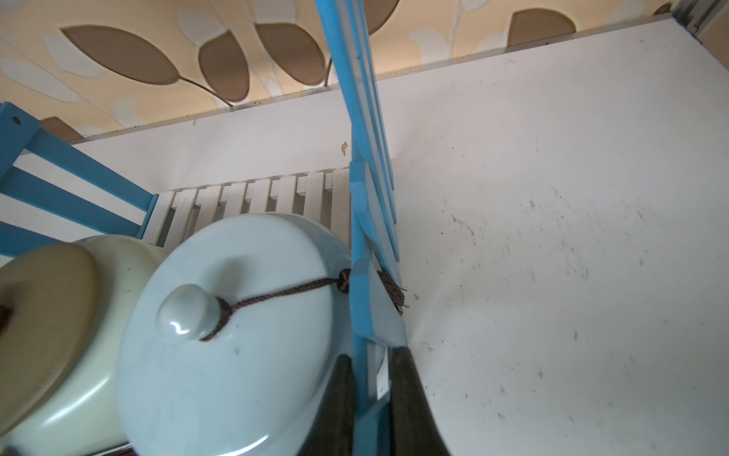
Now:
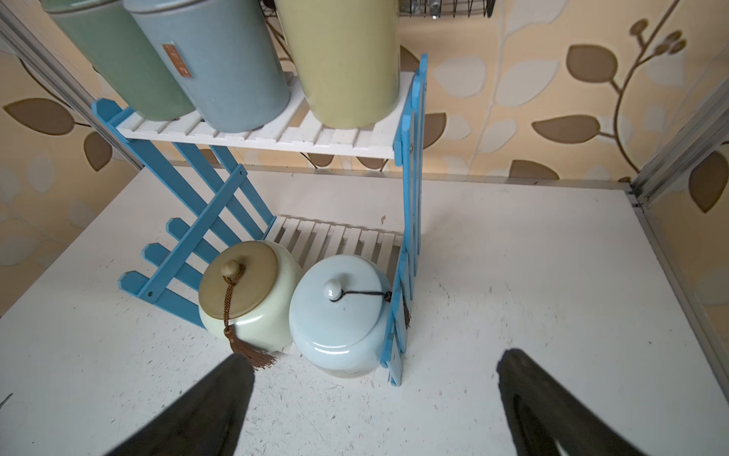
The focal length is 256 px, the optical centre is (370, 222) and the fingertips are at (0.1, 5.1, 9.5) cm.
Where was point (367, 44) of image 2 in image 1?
out of view
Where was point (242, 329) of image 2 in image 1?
[44, 444]
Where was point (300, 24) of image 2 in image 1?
out of view
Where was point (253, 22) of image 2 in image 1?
out of view
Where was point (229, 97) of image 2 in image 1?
out of view
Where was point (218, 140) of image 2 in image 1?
out of view
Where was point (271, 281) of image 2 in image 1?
[84, 322]
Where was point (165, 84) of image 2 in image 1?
out of view
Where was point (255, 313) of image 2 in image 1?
[62, 400]
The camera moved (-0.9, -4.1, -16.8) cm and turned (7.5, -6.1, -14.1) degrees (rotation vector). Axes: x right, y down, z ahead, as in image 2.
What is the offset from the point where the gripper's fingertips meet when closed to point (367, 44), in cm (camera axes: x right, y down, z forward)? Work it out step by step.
Match in image 1: out of view, so can't triangulate
Depth by eye ≈ 16.4 cm
Right of the camera ≈ -0.2 cm
Down from the camera ≈ -10.7 cm
Offset = (right, down, depth) - fingertips = (-0.2, -10.7, 16.4) - (0.1, 5.1, 9.5) = (-0.3, -15.8, 6.9) cm
Between the fingers? no
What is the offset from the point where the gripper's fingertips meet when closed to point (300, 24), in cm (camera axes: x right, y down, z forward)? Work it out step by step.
Match in image 1: out of view, so can't triangulate
Depth by eye ≈ 15.5 cm
Right of the camera ≈ -4.2 cm
Down from the camera ≈ -11.2 cm
Offset = (right, down, depth) - fingertips = (-4.2, -11.2, 15.5) - (0.1, 5.1, 9.5) = (-4.3, -16.3, 6.0) cm
Between the fingers? no
